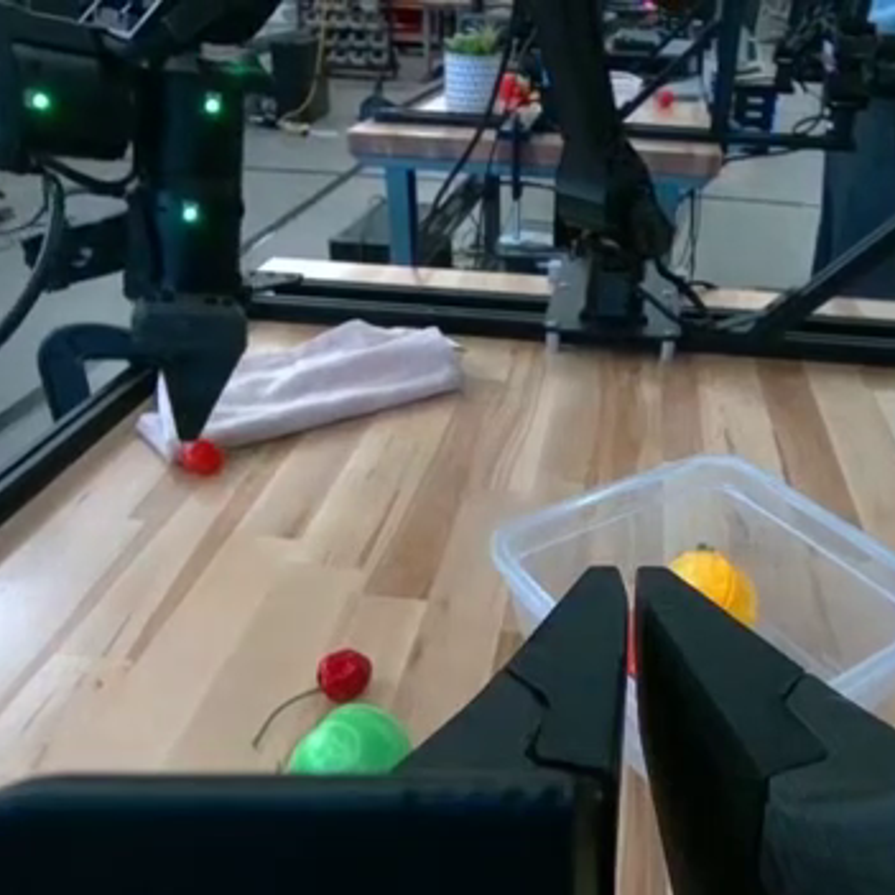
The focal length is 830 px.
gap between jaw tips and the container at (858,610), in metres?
0.345m
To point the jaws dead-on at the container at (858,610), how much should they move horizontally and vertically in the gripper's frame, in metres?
0.137m right, 0.157m down
